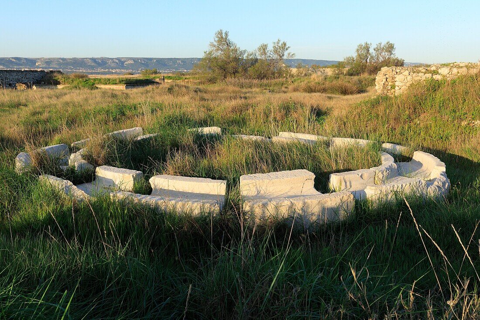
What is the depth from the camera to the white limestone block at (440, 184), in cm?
425.0
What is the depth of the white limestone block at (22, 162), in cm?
486.3
